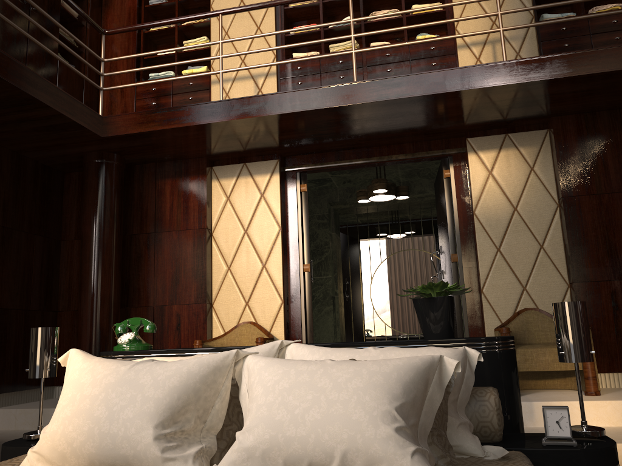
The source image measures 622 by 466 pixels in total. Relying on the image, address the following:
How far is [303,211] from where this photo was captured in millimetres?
4508

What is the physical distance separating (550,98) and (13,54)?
12.7 feet

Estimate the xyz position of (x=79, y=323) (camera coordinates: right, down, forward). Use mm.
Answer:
(-1749, 683, 4076)

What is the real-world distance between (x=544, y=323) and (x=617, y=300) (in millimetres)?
509

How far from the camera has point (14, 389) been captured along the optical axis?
13.2ft

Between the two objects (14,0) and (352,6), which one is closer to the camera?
(352,6)

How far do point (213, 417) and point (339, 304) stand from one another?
4.65 meters

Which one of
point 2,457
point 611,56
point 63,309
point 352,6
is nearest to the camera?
point 2,457

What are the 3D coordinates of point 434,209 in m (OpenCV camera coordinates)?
(1.37, -0.26, 6.02)

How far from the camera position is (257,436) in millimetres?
1118

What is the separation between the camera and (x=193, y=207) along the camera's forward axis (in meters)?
4.45

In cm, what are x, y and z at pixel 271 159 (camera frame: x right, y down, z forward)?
(-33, -62, 451)

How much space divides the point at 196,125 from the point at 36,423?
7.69 ft

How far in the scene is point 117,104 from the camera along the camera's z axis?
4.96 meters

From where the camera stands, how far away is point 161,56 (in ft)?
16.6

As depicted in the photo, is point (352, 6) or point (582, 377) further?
point (352, 6)

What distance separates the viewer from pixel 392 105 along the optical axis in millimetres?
3648

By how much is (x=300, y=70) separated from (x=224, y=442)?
3.80 metres

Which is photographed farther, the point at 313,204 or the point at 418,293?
the point at 313,204

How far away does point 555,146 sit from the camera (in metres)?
3.90

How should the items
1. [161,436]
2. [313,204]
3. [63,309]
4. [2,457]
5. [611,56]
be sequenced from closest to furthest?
1. [161,436]
2. [2,457]
3. [611,56]
4. [63,309]
5. [313,204]

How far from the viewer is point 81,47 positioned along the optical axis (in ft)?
16.3

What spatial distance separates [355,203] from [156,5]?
2.84 meters
